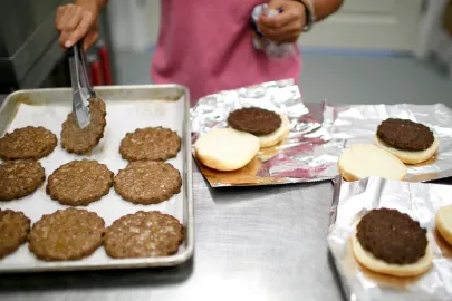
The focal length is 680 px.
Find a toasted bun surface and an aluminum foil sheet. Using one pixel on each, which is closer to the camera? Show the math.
Toasted bun surface: pixel (390, 266), depth ≈ 87.5 cm
Aluminum foil sheet: pixel (273, 158), depth ≈ 110.5 cm
Comparison: 87.5 < 110.5
Closer to the camera: toasted bun surface
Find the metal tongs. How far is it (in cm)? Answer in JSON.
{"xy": [80, 86], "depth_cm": 109.9}
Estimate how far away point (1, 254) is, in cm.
91.3
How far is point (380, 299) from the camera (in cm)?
85.8
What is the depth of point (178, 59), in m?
1.29
